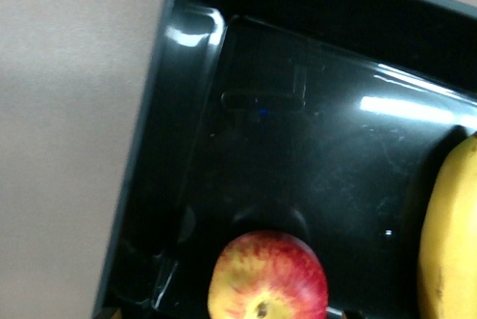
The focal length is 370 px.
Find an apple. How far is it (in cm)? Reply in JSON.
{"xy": [267, 300], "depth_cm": 20.6}
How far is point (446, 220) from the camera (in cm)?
22.7
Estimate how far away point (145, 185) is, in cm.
18.3
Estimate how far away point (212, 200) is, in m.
0.265
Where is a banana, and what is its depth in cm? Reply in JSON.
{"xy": [466, 202], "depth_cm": 22.0}
